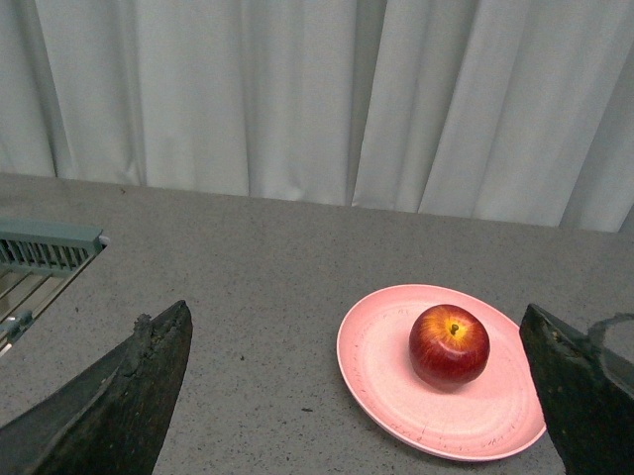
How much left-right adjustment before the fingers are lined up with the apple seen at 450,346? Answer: right 120 mm
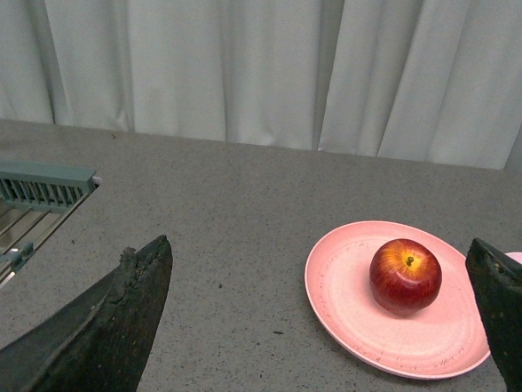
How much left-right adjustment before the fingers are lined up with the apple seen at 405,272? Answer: right 123 mm
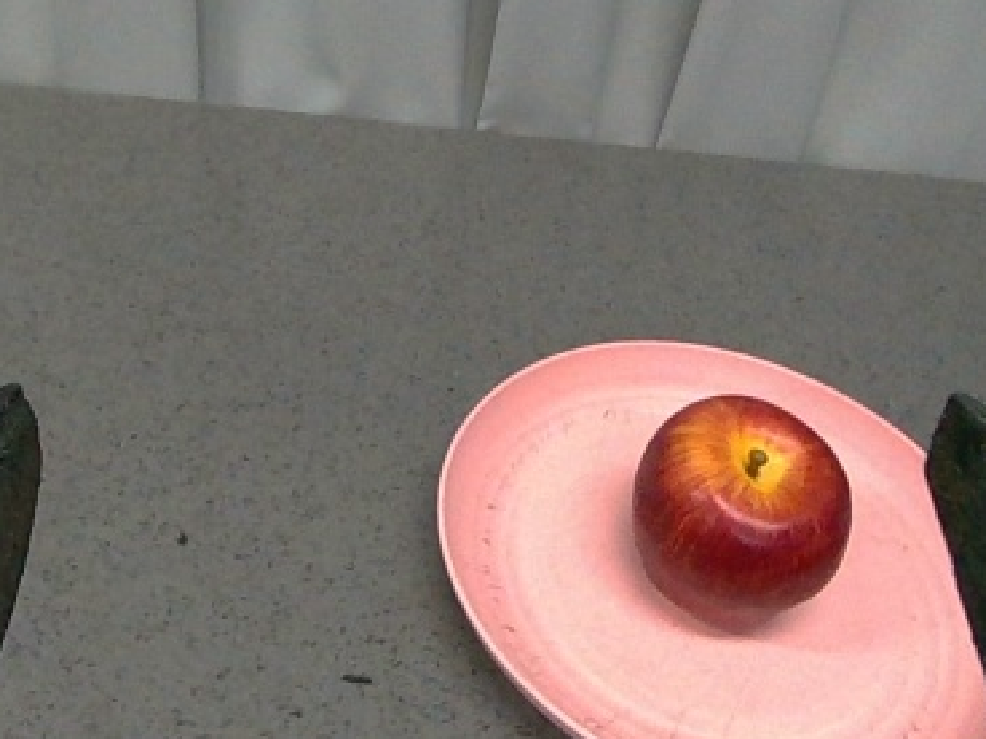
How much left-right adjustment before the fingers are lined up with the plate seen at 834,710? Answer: right 156 mm
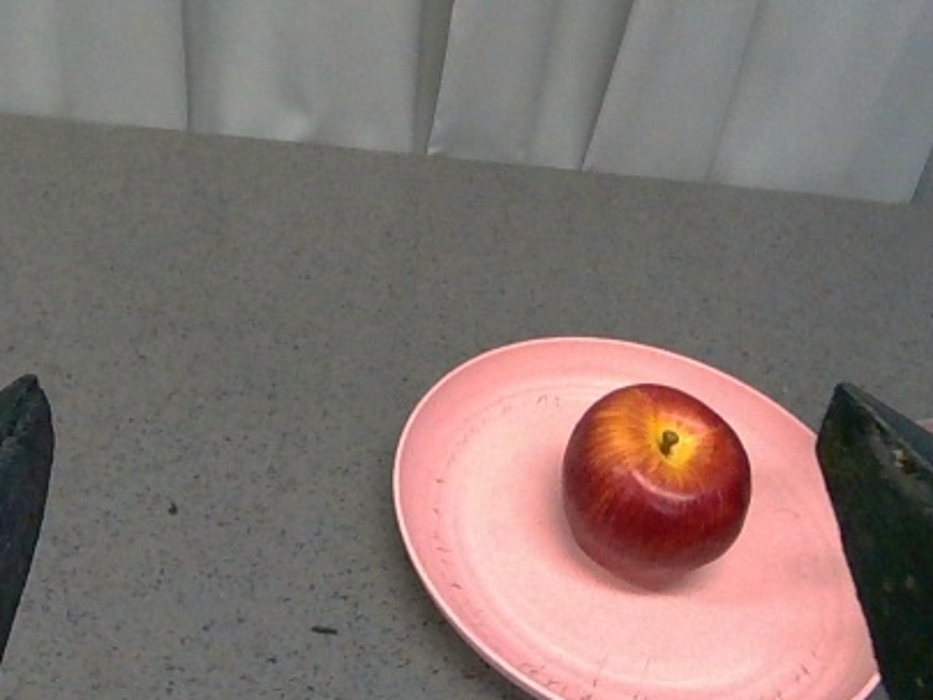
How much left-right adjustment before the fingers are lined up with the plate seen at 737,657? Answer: right 156 mm
